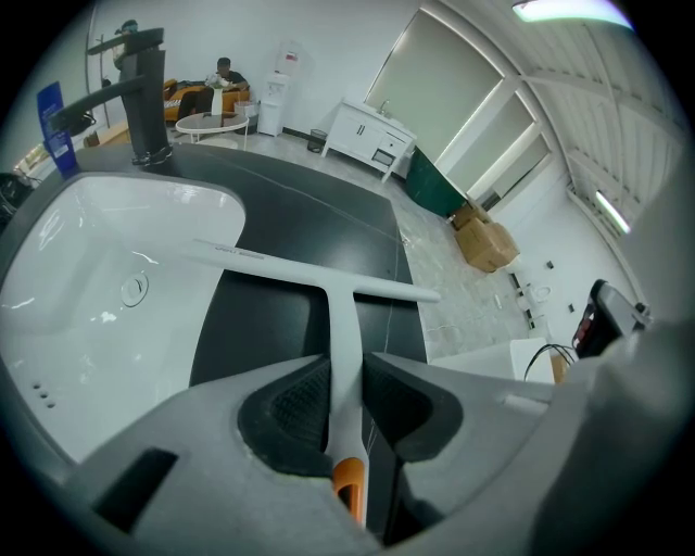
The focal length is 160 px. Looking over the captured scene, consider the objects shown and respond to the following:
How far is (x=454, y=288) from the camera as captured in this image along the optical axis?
5.359ft

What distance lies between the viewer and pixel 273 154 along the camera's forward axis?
5.140 ft

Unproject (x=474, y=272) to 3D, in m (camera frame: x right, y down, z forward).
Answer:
(1.855, -0.033, 2.091)

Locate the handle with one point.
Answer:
[343, 349]

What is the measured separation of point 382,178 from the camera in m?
2.216

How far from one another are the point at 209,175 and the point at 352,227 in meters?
0.203

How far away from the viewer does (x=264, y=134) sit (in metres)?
1.782

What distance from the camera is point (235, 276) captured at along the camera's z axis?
4.05 inches

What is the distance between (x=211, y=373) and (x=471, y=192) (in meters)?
4.115

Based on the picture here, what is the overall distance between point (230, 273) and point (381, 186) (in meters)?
2.465

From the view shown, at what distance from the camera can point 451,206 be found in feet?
7.879

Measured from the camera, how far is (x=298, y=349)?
98mm

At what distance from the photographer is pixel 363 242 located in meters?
0.191

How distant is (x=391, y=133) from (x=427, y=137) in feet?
3.128

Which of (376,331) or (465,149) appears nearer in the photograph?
(376,331)

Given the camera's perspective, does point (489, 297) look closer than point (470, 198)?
Yes

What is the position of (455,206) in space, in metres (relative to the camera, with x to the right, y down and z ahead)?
(1.815, -1.151, 2.394)

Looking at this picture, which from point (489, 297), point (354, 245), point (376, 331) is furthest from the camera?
point (489, 297)
